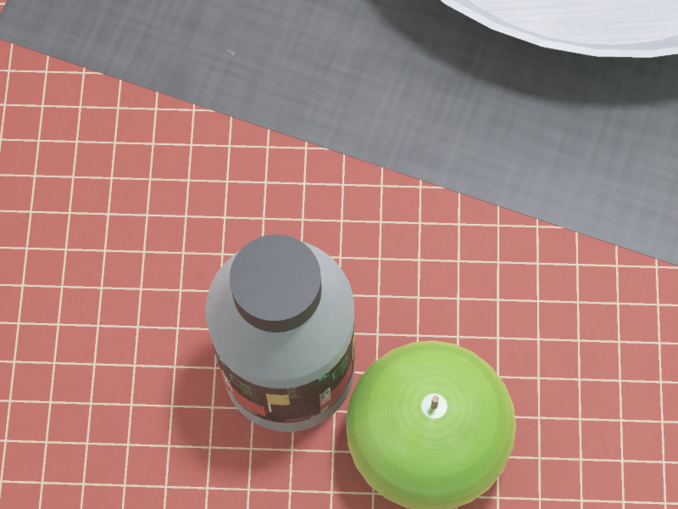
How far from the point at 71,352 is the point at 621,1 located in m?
0.273

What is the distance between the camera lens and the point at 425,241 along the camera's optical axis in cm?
62.6

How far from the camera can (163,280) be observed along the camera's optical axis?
2.040 feet

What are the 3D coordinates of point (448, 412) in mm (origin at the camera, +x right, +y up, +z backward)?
(38, -55, -543)

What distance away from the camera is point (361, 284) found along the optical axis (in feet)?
2.035

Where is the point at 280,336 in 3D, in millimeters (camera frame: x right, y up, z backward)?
(-20, -27, -516)

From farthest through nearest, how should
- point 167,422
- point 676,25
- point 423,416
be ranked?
point 676,25 > point 167,422 > point 423,416

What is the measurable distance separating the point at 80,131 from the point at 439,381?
197 mm

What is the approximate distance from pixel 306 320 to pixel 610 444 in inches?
5.97

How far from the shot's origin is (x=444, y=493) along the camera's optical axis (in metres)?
0.549

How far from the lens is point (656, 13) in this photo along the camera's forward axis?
2.149 feet

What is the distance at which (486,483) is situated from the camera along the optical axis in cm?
55.6

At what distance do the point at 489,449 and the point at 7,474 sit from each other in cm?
18.8

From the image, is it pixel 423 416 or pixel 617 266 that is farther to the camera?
pixel 617 266

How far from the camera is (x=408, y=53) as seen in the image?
655mm

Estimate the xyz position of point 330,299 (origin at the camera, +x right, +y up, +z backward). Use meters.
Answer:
(-0.003, -0.015, -0.525)

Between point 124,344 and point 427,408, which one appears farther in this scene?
point 124,344

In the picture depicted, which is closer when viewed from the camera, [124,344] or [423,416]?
[423,416]

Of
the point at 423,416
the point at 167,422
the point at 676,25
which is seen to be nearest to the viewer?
the point at 423,416

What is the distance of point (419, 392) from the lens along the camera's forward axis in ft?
1.792

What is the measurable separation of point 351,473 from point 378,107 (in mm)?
155

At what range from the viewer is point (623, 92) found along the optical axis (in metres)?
0.647

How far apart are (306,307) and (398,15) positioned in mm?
201
